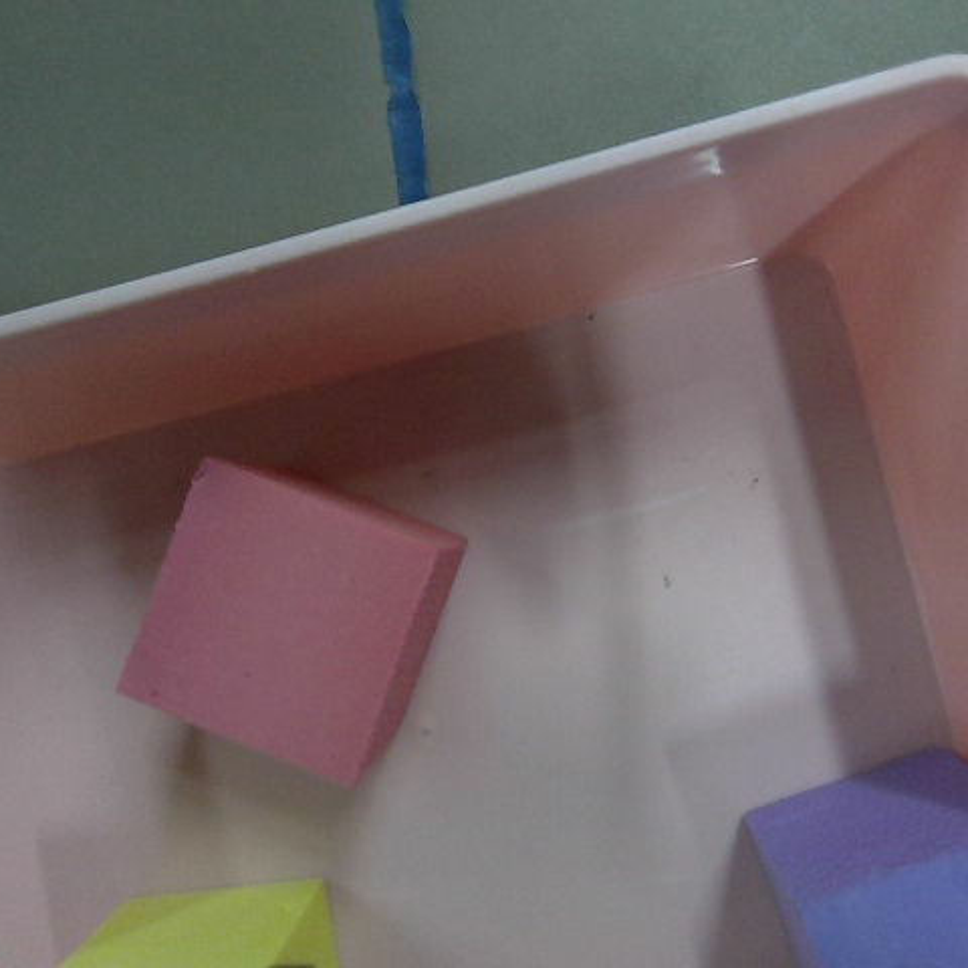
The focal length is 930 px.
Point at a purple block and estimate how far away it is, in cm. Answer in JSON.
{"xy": [920, 888], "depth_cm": 21.6}
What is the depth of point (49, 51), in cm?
29.5
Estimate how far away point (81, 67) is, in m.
0.295
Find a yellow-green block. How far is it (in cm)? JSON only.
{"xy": [202, 930], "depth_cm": 26.0}
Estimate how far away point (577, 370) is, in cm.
28.3
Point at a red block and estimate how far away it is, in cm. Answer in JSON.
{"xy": [283, 616], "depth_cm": 22.7}
